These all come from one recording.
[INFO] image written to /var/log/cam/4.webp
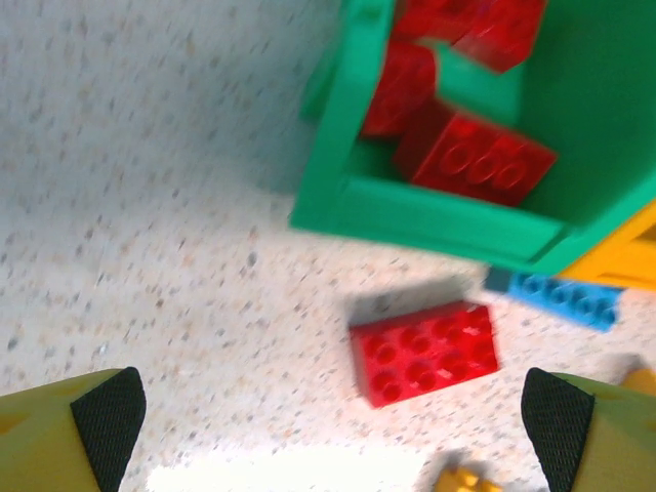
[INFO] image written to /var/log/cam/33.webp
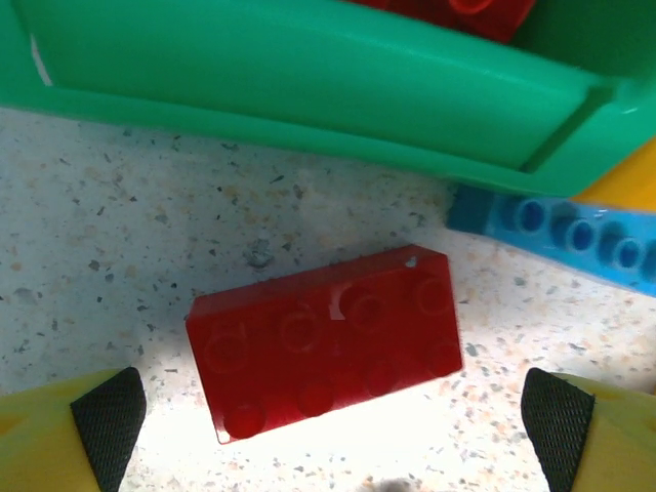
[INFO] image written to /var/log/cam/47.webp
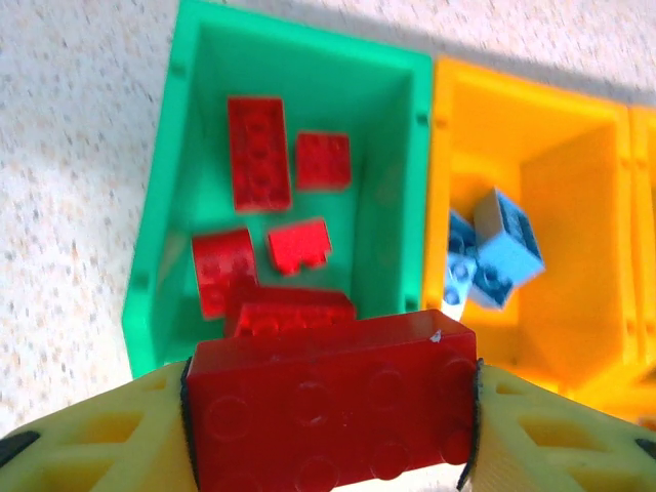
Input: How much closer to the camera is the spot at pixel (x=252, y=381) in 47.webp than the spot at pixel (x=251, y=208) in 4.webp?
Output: 9.8 centimetres
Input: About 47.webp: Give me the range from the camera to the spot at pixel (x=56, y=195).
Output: approximately 22.1 centimetres
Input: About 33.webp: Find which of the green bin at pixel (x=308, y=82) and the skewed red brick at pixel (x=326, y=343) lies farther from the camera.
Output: the skewed red brick
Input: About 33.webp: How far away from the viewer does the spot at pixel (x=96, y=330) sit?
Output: approximately 10.0 centimetres
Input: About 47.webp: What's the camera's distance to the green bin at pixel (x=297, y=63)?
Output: approximately 19.6 centimetres
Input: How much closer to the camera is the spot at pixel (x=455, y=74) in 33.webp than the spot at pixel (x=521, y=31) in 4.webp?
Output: 11.5 centimetres
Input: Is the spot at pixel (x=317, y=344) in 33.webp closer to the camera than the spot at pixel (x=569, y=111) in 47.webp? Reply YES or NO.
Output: YES
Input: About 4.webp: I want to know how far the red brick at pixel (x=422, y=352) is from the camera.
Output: approximately 16.7 centimetres
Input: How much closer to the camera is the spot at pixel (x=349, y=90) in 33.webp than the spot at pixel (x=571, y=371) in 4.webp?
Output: 14.8 centimetres
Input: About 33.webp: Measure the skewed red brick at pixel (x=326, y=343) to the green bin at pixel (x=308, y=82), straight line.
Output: approximately 5.7 centimetres
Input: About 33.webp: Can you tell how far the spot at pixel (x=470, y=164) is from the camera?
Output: approximately 8.0 centimetres
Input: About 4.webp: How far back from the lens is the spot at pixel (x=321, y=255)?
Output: approximately 18.0 centimetres
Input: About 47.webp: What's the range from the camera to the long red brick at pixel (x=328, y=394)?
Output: approximately 7.7 centimetres
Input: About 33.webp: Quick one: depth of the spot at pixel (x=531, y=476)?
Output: approximately 13.7 centimetres
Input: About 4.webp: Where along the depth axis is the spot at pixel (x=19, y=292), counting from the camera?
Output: approximately 15.1 centimetres
